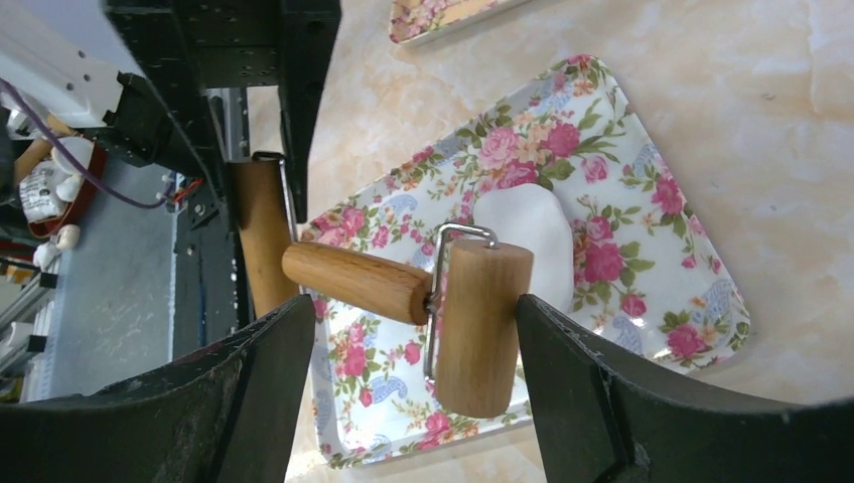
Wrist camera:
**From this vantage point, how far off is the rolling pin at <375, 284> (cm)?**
18.2 cm.

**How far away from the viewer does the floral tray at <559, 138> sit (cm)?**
30.5 cm.

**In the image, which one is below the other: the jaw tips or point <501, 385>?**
Point <501, 385>.

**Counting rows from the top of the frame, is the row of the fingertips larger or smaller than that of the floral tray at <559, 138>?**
Larger.

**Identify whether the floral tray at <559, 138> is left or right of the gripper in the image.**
Right.

